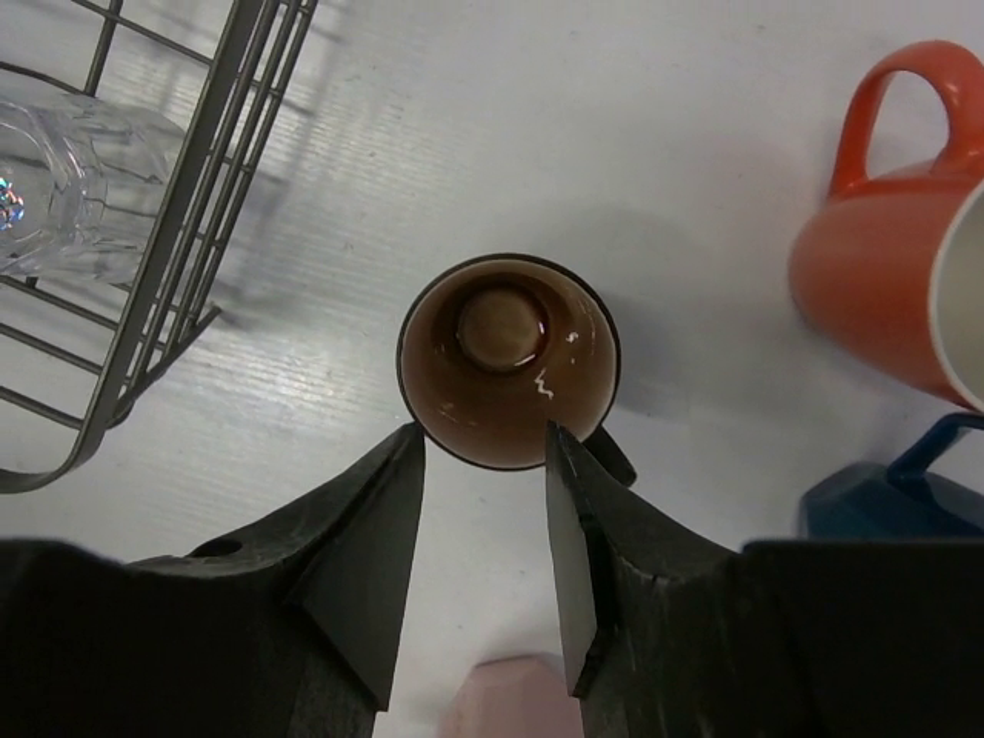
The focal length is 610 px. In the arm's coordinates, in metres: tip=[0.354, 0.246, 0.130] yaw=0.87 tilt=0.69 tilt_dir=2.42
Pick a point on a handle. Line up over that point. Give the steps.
Handle: at (955, 73)
Spot straight below the gripper: (490, 358)
Gap right in the image ≈ 0.130 m
Gap up in the image ≈ 0.095 m
Image right, in the arm's axes = (cos(yaw), sin(yaw)) = (cos(0.87), sin(0.87)) = (0.645, 0.764)
Image up, in the arm's axes = (-sin(yaw), cos(yaw)) = (-0.764, 0.645)
Move = gap right × image right + gap up × image up = 0.130 × (0.645, 0.764) + 0.095 × (-0.764, 0.645) = (0.011, 0.161) m
Target = tip + move = (0.354, 0.246) + (0.011, 0.161) = (0.365, 0.407) m
Distance to move = √(0.011² + 0.161²) = 0.161 m
Lined up before the move (within 0.02 m)? 0.161 ≥ 0.02, so no
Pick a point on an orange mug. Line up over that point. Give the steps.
Orange mug: at (886, 265)
Spot straight below the gripper: (490, 358)
Gap right in the image ≈ 0.122 m
Gap up in the image ≈ 0.043 m
Image right, in the arm's axes = (cos(yaw), sin(yaw)) = (cos(0.87), sin(0.87)) = (0.645, 0.764)
Image up, in the arm's axes = (-sin(yaw), cos(yaw)) = (-0.764, 0.645)
Move = gap right × image right + gap up × image up = 0.122 × (0.645, 0.764) + 0.043 × (-0.764, 0.645) = (0.046, 0.121) m
Target = tip + move = (0.354, 0.246) + (0.046, 0.121) = (0.400, 0.367) m
Distance to move = √(0.046² + 0.121²) = 0.129 m
Lined up before the move (within 0.02 m)? 0.129 ≥ 0.02, so no
